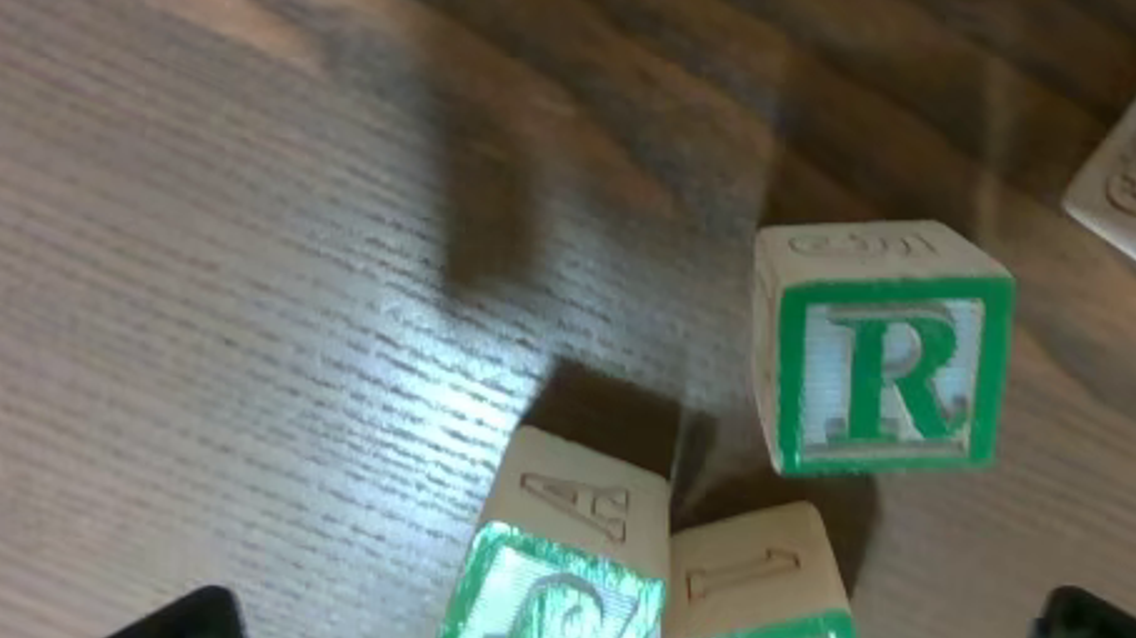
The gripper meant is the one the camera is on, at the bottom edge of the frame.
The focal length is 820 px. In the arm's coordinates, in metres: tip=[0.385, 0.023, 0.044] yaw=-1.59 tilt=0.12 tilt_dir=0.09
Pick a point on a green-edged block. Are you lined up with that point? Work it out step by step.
Green-edged block: at (551, 621)
Going straight down, the gripper lands at: (630, 437)
Error right in the picture ≈ -0.012 m
Error up in the picture ≈ -0.017 m
Picture right, in the arm's axes = (cos(yaw), sin(yaw)) = (cos(-1.59), sin(-1.59)) = (-0.019, -1.000)
Picture up, in the arm's axes = (-sin(yaw), cos(yaw)) = (1.000, -0.019)
Move = error right × picture right + error up × picture up = -0.012 × (-0.019, -1.000) + (-0.017) × (1.000, -0.019) = (-0.017, 0.012) m
New position = tip + move = (0.385, 0.023) + (-0.017, 0.012) = (0.368, 0.035) m
Length of the move = √((-0.017)² + 0.012²) = 0.021 m
Lined up (within 0.02 m)? 0.021 ≥ 0.02, so no
